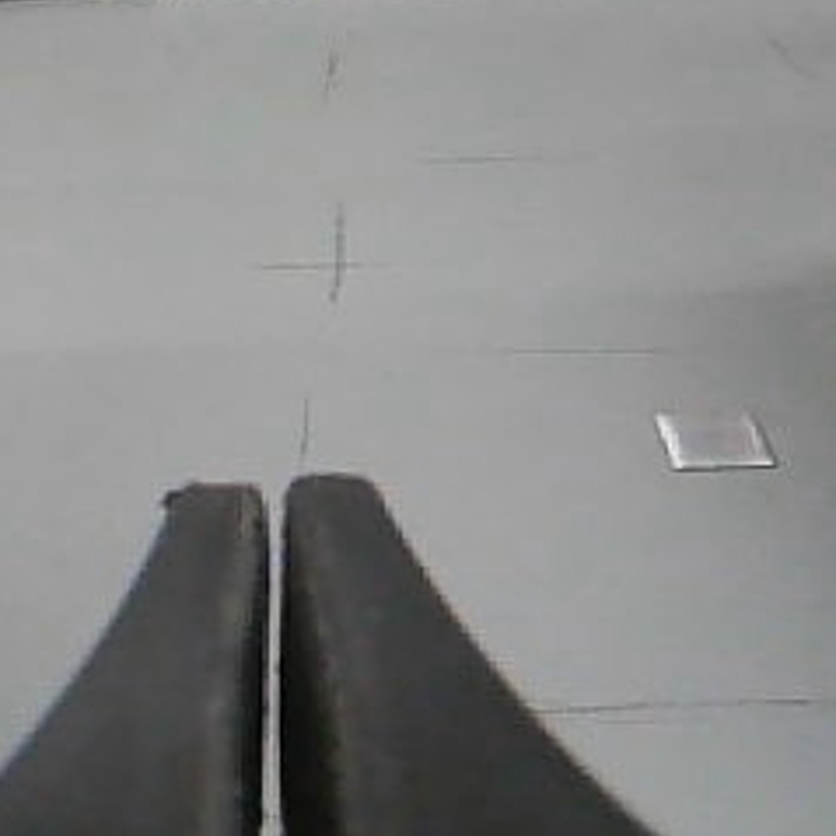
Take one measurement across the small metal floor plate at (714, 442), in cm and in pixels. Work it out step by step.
True size ≈ 11.6 cm
Opposite edges: (662, 442), (767, 442)
Apparent size = 767 - 662 = 105 px
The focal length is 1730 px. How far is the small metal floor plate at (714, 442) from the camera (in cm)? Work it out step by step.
Depth = focal length * true size / apparent size = 1730 * 11.6 / 105 = 191.1 cm
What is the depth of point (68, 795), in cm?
7.9
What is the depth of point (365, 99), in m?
3.177
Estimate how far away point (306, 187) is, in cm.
279.5
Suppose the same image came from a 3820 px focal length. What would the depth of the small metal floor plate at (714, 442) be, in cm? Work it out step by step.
Depth = focal length * true size / apparent size = 3820 * 11.6 / 105 = 422.0 cm
